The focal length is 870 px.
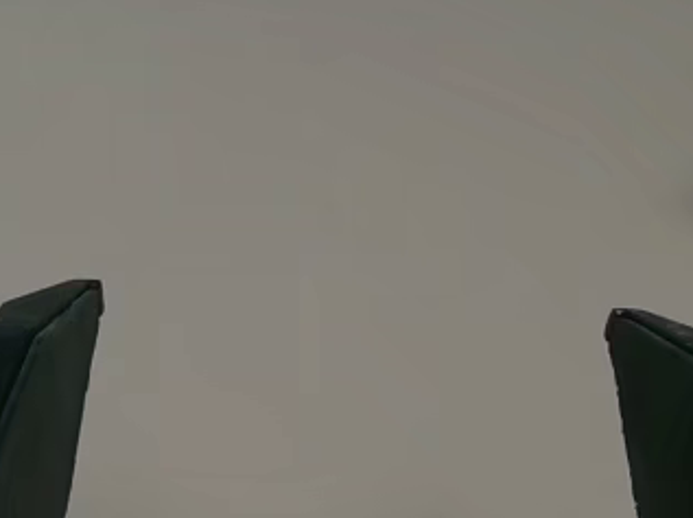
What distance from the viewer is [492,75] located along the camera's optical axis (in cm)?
38.9

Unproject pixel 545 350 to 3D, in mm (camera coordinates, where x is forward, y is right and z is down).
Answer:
(261, 59, 28)

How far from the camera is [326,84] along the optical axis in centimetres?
36.9

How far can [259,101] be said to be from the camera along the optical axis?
35.3 centimetres

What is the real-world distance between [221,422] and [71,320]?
0.124m

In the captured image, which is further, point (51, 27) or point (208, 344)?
point (51, 27)

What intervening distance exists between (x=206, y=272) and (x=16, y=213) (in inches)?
2.80

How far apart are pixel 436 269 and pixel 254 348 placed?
0.069 metres

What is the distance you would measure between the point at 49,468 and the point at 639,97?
34.2cm

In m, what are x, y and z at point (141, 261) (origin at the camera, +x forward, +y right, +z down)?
(0.271, -0.065, 0.001)

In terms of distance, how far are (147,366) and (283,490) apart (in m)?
0.055

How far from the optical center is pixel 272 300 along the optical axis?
0.262 m

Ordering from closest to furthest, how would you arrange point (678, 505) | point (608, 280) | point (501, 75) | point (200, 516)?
point (678, 505) → point (200, 516) → point (608, 280) → point (501, 75)

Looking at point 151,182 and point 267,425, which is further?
point 151,182

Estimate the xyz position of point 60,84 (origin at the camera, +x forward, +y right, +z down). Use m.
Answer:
(0.351, -0.118, -0.072)

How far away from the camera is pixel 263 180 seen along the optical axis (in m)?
0.311

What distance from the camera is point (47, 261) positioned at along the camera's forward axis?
26.7 centimetres

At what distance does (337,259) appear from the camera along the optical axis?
28.1 centimetres

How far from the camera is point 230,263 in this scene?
0.898 feet

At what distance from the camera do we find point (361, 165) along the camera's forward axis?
1.063ft

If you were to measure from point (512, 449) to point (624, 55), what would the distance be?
0.816 ft

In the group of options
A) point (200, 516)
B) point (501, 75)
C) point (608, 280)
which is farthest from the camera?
point (501, 75)
